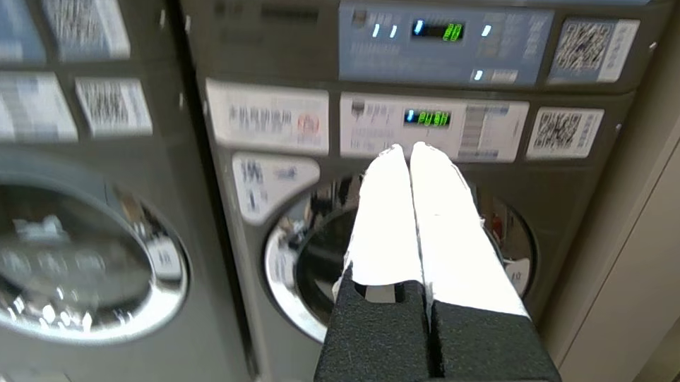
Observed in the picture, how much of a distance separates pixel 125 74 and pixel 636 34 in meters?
0.738

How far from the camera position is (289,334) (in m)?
1.073

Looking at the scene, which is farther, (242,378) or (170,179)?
(242,378)

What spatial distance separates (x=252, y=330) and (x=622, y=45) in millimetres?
956

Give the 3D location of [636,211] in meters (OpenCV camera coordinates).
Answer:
(0.521, 0.036, 0.767)

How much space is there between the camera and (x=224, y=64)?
663 mm

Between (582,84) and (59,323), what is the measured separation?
119.1cm

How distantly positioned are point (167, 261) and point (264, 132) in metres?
0.409

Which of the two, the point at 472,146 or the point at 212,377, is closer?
the point at 472,146

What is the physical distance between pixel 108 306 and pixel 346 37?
84.1cm

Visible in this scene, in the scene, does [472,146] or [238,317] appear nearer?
[472,146]

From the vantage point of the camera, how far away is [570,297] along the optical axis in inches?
39.00

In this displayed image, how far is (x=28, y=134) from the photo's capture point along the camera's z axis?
772 mm

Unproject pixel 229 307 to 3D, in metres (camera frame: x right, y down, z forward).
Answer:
(-0.258, 0.274, 1.102)

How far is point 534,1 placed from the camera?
0.559 m

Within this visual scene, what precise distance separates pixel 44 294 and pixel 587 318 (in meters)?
1.197

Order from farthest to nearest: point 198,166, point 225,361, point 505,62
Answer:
point 225,361 → point 198,166 → point 505,62

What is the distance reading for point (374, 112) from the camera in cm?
68.1

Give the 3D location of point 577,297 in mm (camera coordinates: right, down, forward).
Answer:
(519, 233, 967)

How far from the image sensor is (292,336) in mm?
1079

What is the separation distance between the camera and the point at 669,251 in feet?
2.630

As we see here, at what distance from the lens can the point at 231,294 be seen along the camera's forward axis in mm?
1087

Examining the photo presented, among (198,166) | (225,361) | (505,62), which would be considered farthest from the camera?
(225,361)
